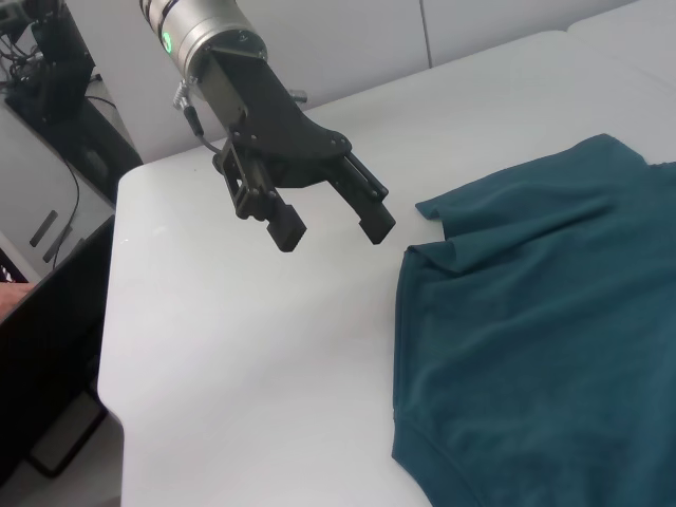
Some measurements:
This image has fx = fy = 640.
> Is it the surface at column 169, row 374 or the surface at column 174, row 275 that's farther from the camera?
Comparing how far the surface at column 169, row 374 and the surface at column 174, row 275 are from the camera, the farther is the surface at column 174, row 275.
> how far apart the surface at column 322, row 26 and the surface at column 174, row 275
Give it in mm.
From the surface at column 322, row 26 to the surface at column 174, row 275 it is 373 millimetres.
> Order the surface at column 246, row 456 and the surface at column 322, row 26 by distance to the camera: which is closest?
Measured from the camera, the closer of the surface at column 246, row 456 and the surface at column 322, row 26 is the surface at column 246, row 456.
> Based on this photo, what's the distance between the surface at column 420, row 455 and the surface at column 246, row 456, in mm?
The estimated distance from the surface at column 246, row 456 to the surface at column 420, row 455 is 115 millimetres.
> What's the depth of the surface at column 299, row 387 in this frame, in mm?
Seen from the camera, the surface at column 299, row 387 lies at a depth of 457 millimetres.
